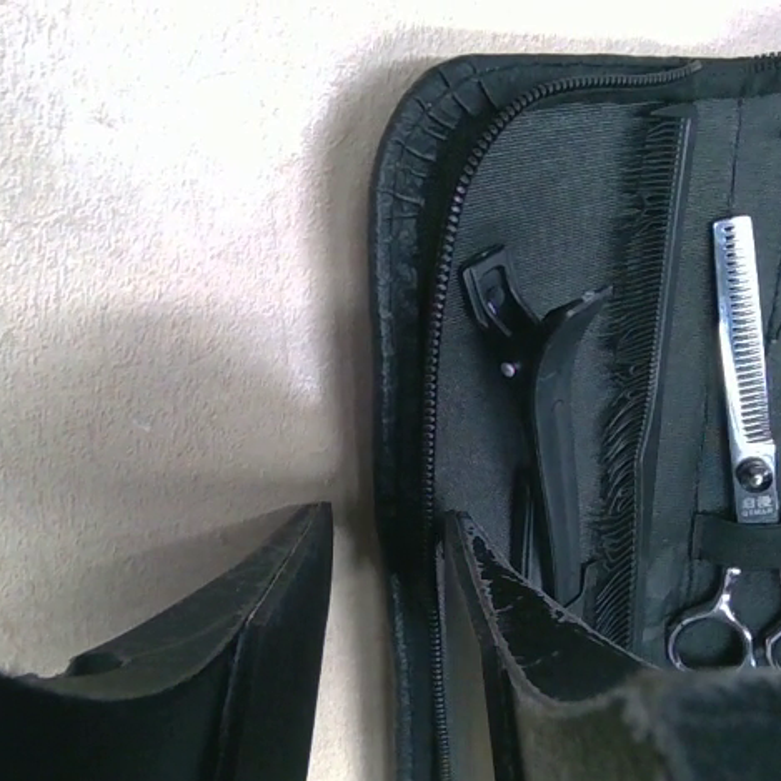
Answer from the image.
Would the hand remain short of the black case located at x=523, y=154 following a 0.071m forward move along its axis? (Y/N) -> N
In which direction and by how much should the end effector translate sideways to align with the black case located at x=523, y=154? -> right 0.028m
